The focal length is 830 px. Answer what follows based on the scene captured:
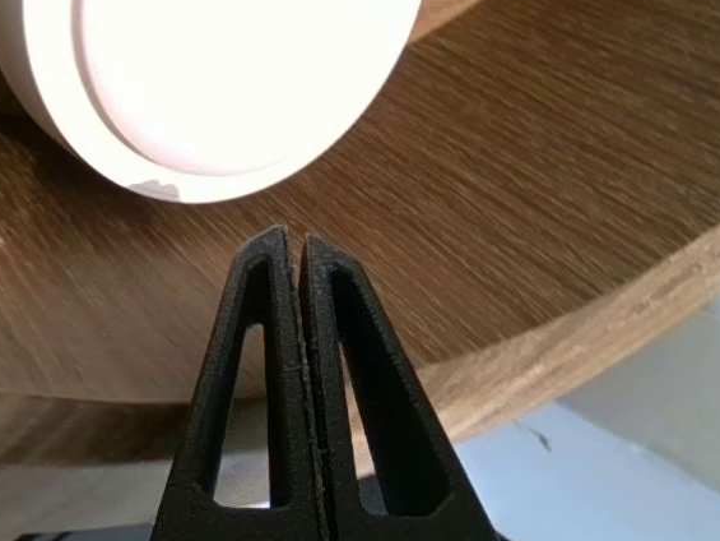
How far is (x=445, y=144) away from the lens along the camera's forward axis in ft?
0.804

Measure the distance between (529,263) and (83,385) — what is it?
0.127 meters

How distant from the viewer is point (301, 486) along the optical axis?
0.284 ft

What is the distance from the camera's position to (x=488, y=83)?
0.263m

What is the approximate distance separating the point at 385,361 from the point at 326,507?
0.025m

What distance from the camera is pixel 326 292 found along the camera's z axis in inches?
4.53

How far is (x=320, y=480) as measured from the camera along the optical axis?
8.9 cm

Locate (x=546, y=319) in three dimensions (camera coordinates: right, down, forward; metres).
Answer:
(0.042, 0.011, 0.199)

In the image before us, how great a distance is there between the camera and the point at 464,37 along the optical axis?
0.279 m

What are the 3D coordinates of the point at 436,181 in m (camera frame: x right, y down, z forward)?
(0.020, -0.024, 0.233)

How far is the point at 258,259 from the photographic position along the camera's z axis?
120 millimetres

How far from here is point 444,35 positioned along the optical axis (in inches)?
11.04

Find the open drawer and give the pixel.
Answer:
[557, 148]

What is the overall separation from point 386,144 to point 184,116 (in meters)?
0.087

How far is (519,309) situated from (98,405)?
113mm
